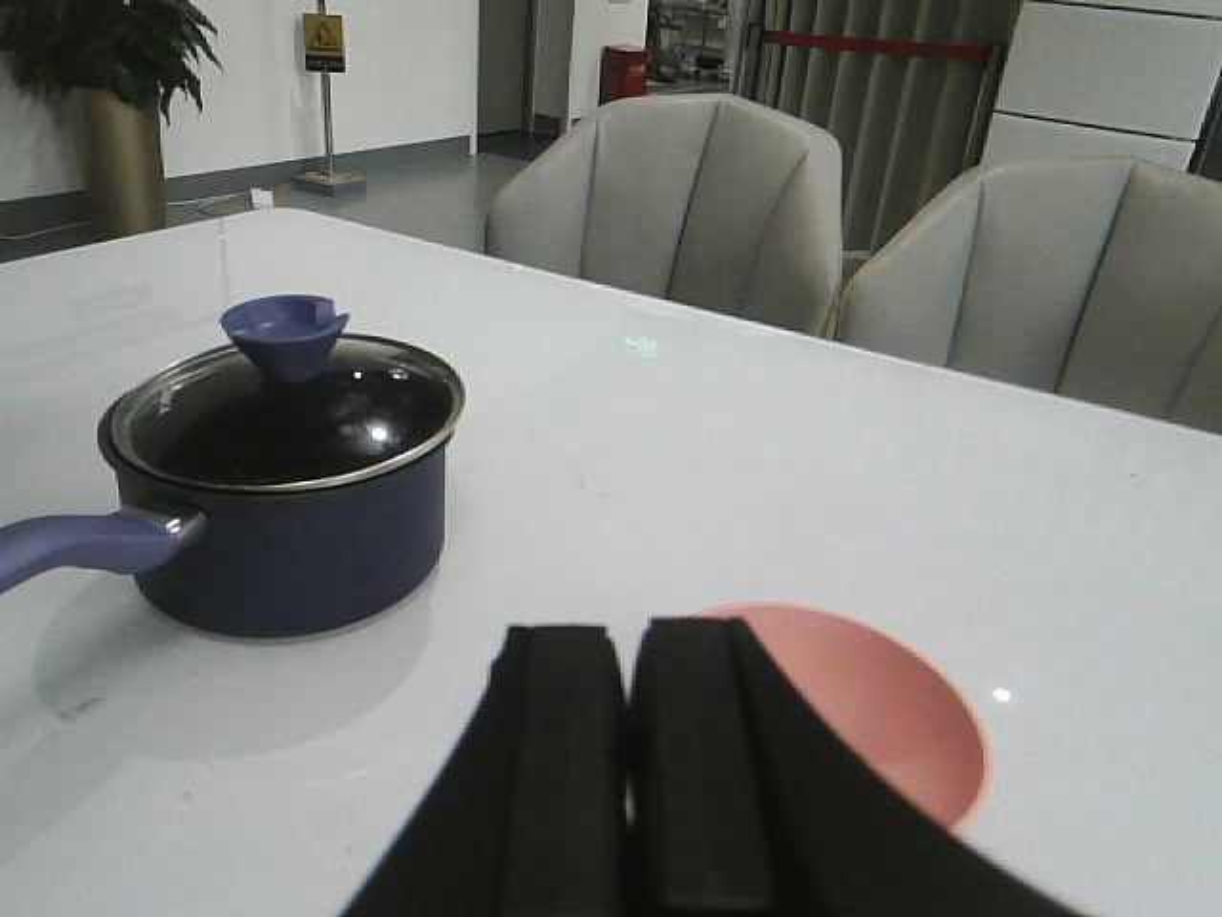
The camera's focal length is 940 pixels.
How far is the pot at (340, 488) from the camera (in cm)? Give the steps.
True size ≈ 16.5 cm
Edge pixels: (203, 630), (266, 299)
Size in the image = √((266 - 203)² + (630 - 299)²) = 337 px
Distance from the camera = focal length · true size / size in the image = 940 · 16.5 / 337 = 46.0 cm
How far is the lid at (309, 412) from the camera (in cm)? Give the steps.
True size ≈ 16.9 cm
Edge pixels: (110, 437), (462, 394)
Size in the image = √((462 - 110)² + (437 - 394)²) = 355 px
Distance from the camera = focal length · true size / size in the image = 940 · 16.9 / 355 = 44.7 cm
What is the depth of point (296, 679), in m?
0.437
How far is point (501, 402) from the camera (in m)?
0.727
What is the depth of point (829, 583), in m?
0.542
